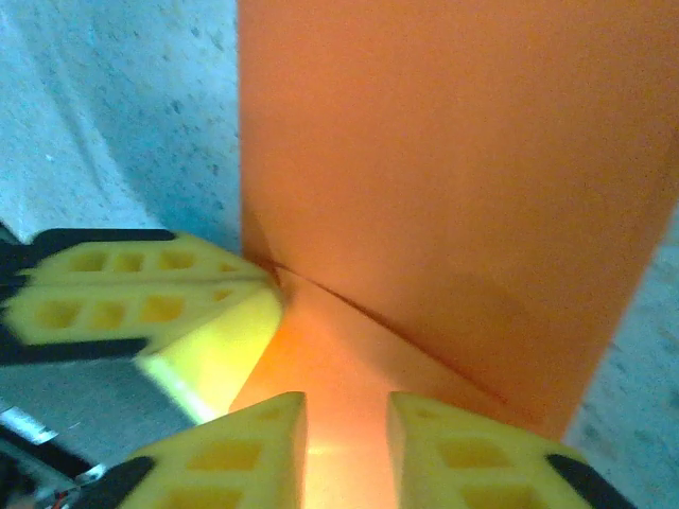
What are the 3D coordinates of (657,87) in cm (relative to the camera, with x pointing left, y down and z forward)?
(-4.6, -2.5, 5.9)

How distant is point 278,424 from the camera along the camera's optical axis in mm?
74

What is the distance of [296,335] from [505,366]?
0.064 meters

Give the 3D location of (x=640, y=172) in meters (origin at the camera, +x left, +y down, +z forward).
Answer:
(-0.046, -0.013, 0.063)

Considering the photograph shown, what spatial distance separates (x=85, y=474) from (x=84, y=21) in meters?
0.176

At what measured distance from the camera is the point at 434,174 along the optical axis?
8.5 cm

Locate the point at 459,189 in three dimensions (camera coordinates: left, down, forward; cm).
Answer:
(-2.4, -1.4, 8.2)

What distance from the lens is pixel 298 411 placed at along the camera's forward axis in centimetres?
8.2

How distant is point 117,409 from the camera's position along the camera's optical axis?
3.80 inches

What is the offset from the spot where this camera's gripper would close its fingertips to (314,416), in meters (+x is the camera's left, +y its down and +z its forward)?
(0.010, 0.015, 0.037)

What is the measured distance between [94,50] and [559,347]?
20.4 cm

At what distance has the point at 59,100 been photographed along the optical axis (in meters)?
0.214

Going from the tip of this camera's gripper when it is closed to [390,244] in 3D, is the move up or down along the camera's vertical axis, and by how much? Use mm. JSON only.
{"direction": "up", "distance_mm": 38}

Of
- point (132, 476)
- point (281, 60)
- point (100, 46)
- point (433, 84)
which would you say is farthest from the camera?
point (100, 46)

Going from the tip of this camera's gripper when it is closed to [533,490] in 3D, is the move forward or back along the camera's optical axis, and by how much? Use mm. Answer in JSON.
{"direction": "back", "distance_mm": 36}

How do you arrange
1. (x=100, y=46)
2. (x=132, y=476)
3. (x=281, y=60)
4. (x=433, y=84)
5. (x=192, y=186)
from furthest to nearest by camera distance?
(x=100, y=46) > (x=192, y=186) > (x=281, y=60) > (x=433, y=84) > (x=132, y=476)

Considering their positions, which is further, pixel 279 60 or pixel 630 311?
pixel 279 60

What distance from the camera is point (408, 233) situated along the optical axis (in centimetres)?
9.2

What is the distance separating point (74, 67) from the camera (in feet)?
0.628

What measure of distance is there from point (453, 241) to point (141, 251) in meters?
0.087

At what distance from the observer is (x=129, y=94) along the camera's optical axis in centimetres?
16.3

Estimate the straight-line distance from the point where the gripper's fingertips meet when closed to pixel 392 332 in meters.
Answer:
0.022

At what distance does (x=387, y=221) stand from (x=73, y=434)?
91 millimetres

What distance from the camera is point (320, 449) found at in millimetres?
131

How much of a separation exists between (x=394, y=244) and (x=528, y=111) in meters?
0.039

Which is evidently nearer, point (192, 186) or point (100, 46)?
point (192, 186)
